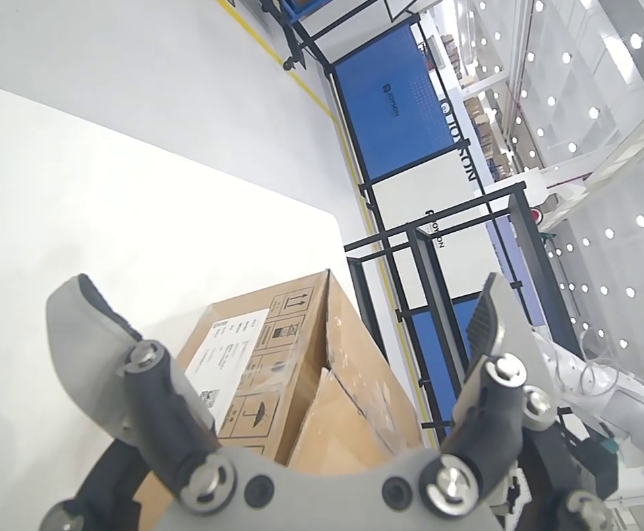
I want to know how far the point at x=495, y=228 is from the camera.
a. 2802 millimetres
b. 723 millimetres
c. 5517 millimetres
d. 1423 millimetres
a. 2802 millimetres

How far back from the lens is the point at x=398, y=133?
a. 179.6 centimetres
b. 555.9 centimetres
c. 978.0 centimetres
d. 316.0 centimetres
d. 316.0 centimetres

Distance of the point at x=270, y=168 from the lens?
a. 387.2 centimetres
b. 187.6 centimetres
b. 187.6 centimetres

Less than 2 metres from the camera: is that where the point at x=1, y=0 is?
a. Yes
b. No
a. Yes

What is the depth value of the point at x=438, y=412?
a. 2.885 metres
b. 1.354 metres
a. 2.885 metres

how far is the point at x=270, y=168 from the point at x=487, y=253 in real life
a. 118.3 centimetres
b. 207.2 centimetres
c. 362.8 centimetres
b. 207.2 centimetres

